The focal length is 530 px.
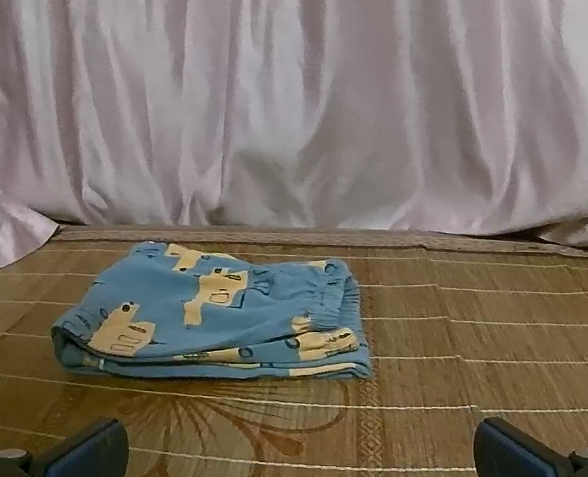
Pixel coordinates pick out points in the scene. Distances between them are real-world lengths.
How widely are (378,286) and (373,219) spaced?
164mm

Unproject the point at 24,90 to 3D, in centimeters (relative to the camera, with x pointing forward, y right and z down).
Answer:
(59.8, -34.4, -19.5)

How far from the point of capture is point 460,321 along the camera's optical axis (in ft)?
1.426

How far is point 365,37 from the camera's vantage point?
0.553m

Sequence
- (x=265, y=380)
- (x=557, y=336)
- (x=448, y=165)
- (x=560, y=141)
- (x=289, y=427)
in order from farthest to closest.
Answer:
(x=448, y=165) → (x=560, y=141) → (x=557, y=336) → (x=265, y=380) → (x=289, y=427)

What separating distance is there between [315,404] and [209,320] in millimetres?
109

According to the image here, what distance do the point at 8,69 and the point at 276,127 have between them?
14.27 inches

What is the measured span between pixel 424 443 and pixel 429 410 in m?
0.034

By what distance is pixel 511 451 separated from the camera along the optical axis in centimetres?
9.7

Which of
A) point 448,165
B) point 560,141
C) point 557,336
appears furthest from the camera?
point 448,165

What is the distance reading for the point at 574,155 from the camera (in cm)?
53.5

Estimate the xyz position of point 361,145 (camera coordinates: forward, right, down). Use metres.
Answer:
(0.607, 0.077, -0.108)

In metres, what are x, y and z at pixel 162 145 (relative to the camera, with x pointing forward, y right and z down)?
(0.659, -0.168, -0.120)

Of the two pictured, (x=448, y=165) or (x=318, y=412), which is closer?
(x=318, y=412)

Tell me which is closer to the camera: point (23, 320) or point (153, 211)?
point (23, 320)

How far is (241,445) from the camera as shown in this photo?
29.0 centimetres

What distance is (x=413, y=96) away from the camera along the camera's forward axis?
583 mm

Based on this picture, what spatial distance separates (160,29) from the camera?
0.616 meters

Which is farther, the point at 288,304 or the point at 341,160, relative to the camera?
the point at 341,160

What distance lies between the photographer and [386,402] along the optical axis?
33.0cm

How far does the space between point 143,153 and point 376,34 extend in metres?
0.325

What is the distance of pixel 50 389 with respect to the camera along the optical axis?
1.095 feet

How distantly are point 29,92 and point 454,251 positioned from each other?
55.2 cm
